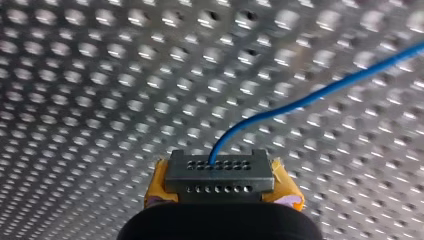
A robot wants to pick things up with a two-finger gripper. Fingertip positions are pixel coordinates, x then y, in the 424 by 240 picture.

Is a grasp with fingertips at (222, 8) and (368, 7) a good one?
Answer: No

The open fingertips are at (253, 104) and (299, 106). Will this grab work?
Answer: No

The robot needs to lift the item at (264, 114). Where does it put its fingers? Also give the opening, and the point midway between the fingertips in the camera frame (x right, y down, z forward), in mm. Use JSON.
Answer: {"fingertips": [[221, 106], [336, 103]], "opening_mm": 59, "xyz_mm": [33, -12, 159]}

